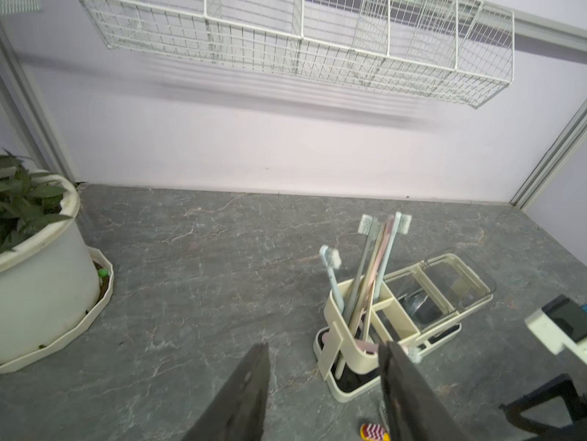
> What's the forward offset of the toothbrush at 330,258 from the fingertips along the tool axis? Use centimetres.
about 11.8 centimetres
> Measure how far the round white pot at 32,290 is from the gripper's fingertips. Use centimetres.
about 31.0 centimetres
> What lateral correction lines the TCP up with the toothbrush at 330,258? Use centimetres.
0.9 centimetres to the right
